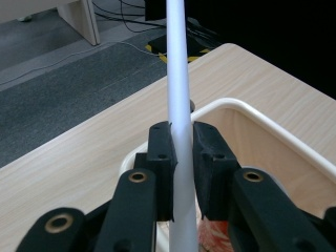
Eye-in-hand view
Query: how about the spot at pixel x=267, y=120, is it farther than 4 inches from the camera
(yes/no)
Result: yes
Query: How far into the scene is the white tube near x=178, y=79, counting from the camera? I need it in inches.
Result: About 5.1 inches.
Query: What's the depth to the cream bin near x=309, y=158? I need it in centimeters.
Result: That's 20.8 centimeters.
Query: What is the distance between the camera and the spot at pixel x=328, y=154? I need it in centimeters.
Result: It's about 38.2 centimeters away.
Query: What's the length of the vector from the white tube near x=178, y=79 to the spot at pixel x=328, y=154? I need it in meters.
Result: 0.372 meters
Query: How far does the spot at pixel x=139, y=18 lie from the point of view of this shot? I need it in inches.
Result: Approximately 73.2 inches.
